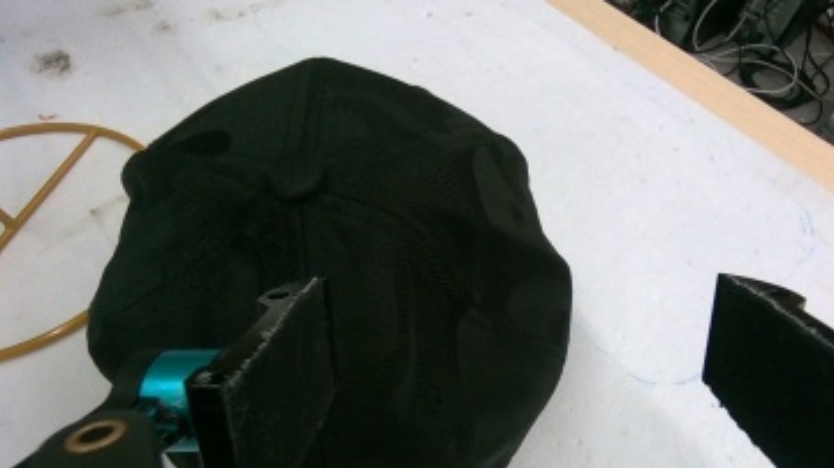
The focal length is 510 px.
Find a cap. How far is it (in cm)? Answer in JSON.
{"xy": [330, 179], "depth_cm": 15.2}
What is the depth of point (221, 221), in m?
0.152
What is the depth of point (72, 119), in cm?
31.4
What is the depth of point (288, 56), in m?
0.359
